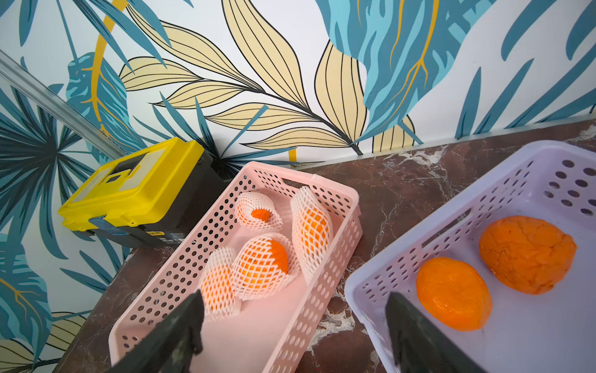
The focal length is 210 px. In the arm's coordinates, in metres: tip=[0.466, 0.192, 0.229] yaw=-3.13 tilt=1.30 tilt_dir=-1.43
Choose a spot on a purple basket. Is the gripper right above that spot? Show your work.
Purple basket: pixel (537, 334)
Where the gripper would land: (372, 372)
Offset right in the picture ≈ 0.154 m
Offset up in the picture ≈ 0.019 m
Picture right, in the arm's axes = (cos(yaw), sin(yaw)) = (cos(-3.13), sin(-3.13)) = (-1.000, -0.012)
Picture up, in the arm's axes = (-sin(yaw), cos(yaw)) = (0.012, -1.000)
Move = offset right * picture right + offset up * picture up = 0.154 * (-1.000, -0.012) + 0.019 * (0.012, -1.000) = (-0.154, -0.021) m
New position = tip + move = (0.466, 0.192) + (-0.154, -0.021) = (0.312, 0.171) m
Length of the move = sqrt((-0.154)^2 + (-0.021)^2) = 0.155 m
Lined up (within 0.02 m)? 0.155 >= 0.02, so no
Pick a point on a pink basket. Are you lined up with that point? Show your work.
Pink basket: pixel (259, 341)
Where the gripper would land: (372, 372)
Offset right in the picture ≈ -0.145 m
Offset up in the picture ≈ 0.036 m
Picture right, in the arm's axes = (cos(yaw), sin(yaw)) = (cos(-3.13), sin(-3.13)) = (-1.000, -0.012)
Picture up, in the arm's axes = (-sin(yaw), cos(yaw)) = (0.012, -1.000)
Move = offset right * picture right + offset up * picture up = -0.145 * (-1.000, -0.012) + 0.036 * (0.012, -1.000) = (0.145, -0.034) m
New position = tip + move = (0.466, 0.192) + (0.145, -0.034) = (0.611, 0.158) m
Length of the move = sqrt(0.145^2 + (-0.034)^2) = 0.149 m
Lined up (within 0.02 m)? 0.149 >= 0.02, so no
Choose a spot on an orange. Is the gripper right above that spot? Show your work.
Orange: pixel (454, 296)
Where the gripper would land: (372, 372)
Offset right in the picture ≈ 0.097 m
Offset up in the picture ≈ 0.044 m
Picture right, in the arm's axes = (cos(yaw), sin(yaw)) = (cos(-3.13), sin(-3.13)) = (-1.000, -0.012)
Picture up, in the arm's axes = (-sin(yaw), cos(yaw)) = (0.012, -1.000)
Move = offset right * picture right + offset up * picture up = 0.097 * (-1.000, -0.012) + 0.044 * (0.012, -1.000) = (-0.096, -0.045) m
New position = tip + move = (0.466, 0.192) + (-0.096, -0.045) = (0.370, 0.147) m
Length of the move = sqrt((-0.096)^2 + (-0.045)^2) = 0.106 m
Lined up (within 0.02 m)? 0.106 >= 0.02, so no
